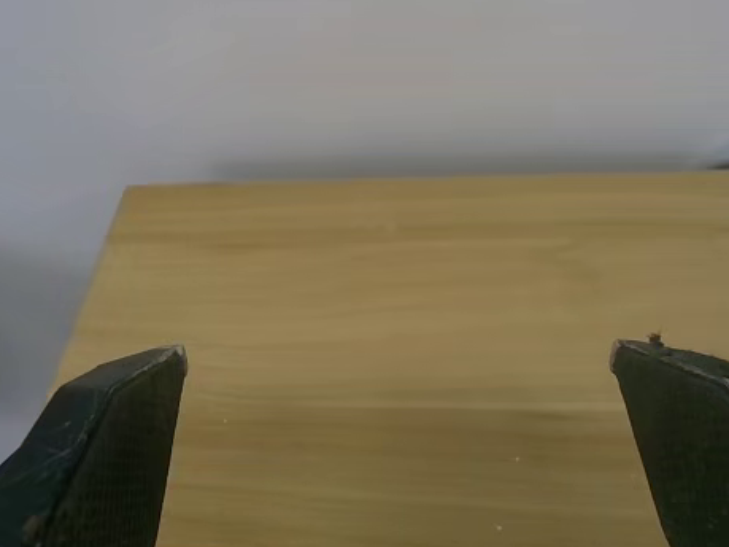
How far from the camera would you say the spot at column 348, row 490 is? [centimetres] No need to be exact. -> Maybe 18 cm.
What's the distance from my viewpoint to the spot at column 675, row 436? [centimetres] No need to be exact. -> About 8 cm from the camera.
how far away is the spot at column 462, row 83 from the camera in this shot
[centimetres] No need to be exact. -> It's roughly 25 cm from the lens.
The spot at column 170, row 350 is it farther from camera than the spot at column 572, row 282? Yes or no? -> No.
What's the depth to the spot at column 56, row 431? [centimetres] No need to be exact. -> 7 cm from the camera.
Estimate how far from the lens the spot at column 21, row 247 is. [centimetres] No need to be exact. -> Estimated at 35 cm.
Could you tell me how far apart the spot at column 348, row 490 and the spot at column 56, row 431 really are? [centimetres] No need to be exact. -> About 13 cm apart.
